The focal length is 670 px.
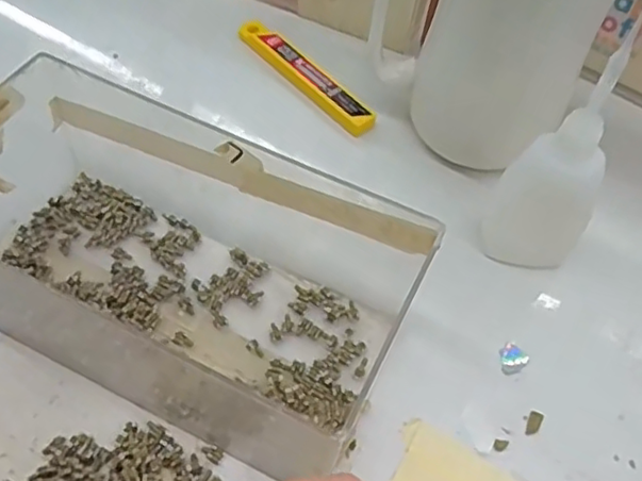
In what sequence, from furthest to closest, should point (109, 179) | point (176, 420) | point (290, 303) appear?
point (109, 179)
point (290, 303)
point (176, 420)

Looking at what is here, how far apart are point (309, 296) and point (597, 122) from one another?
135 millimetres

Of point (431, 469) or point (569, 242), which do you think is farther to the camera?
point (569, 242)

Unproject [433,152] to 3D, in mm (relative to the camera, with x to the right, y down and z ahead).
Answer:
(59, -46, 350)

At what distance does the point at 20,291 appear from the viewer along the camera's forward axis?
27.0 cm

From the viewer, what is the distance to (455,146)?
13.26 inches

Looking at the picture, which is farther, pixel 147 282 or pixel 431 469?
pixel 147 282

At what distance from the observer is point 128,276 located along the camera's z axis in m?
0.290

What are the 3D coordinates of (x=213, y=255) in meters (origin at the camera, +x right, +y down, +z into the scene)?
(-0.048, 0.007, 0.300)

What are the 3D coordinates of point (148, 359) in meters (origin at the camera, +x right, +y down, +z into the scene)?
(-0.069, 0.047, 0.267)

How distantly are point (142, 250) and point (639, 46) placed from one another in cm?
28.7

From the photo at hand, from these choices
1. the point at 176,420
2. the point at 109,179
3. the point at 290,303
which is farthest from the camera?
the point at 109,179

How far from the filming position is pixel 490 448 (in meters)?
0.262

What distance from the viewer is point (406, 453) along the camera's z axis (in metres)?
0.258

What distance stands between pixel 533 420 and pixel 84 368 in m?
0.177

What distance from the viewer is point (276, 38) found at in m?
0.385

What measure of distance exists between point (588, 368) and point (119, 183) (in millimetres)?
227

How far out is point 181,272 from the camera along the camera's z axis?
0.293 meters

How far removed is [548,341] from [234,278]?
14.0 cm

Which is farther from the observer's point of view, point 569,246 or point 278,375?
point 569,246

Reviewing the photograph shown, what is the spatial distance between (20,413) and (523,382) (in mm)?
201

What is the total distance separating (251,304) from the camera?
0.288 meters

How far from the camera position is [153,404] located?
256 millimetres
